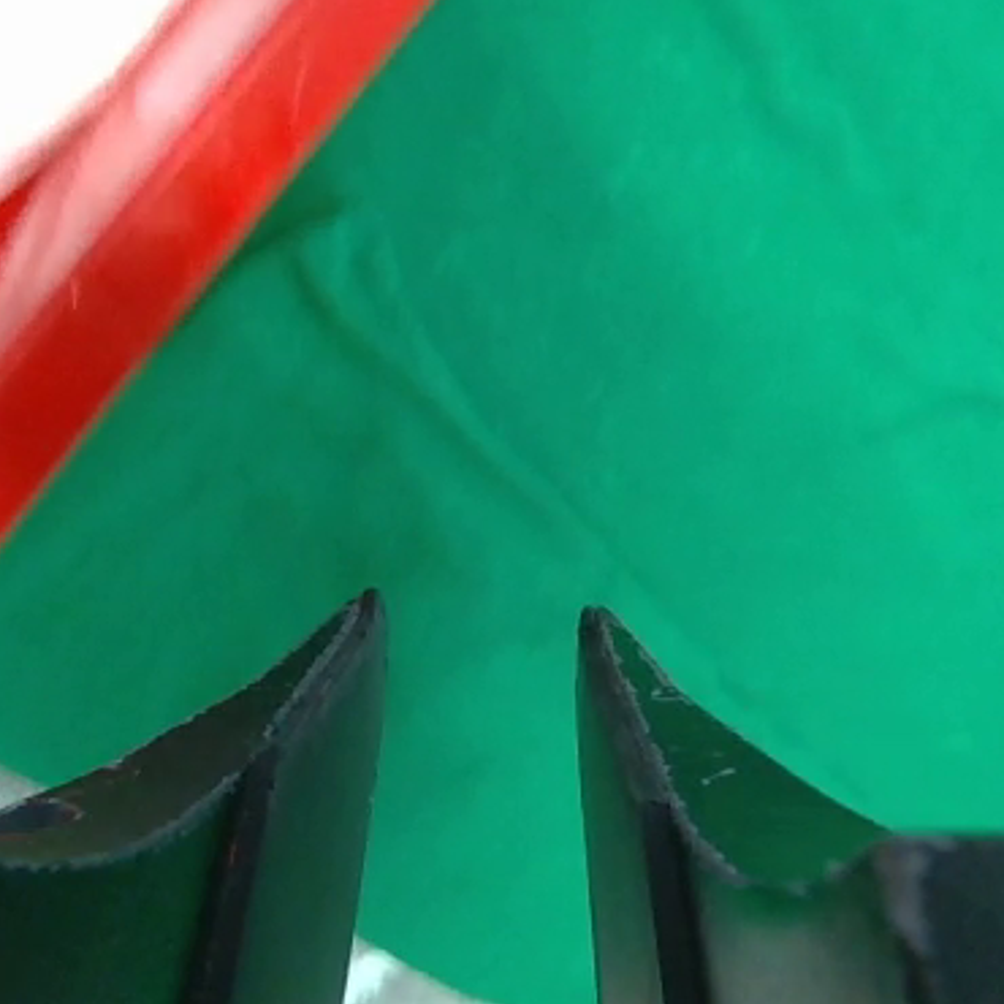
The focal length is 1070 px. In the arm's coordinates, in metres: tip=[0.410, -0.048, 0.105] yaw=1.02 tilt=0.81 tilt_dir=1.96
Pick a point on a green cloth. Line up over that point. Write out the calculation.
Green cloth: pixel (777, 283)
Where the gripper would land: (277, 495)
Offset right in the picture ≈ 0.135 m
Offset up in the picture ≈ 0.041 m
Picture right, in the arm's axes = (cos(yaw), sin(yaw)) = (cos(1.02), sin(1.02)) = (0.523, 0.852)
Picture up, in the arm's axes = (-sin(yaw), cos(yaw)) = (-0.852, 0.523)
Move = offset right × picture right + offset up × picture up = 0.135 × (0.523, 0.852) + 0.041 × (-0.852, 0.523) = (0.036, 0.136) m
Goal = tip + move = (0.410, -0.048) + (0.036, 0.136) = (0.446, 0.088) m
Distance to move = √(0.036² + 0.136²) = 0.141 m
Lined up before the move (within 0.02 m)? 0.141 ≥ 0.02, so no
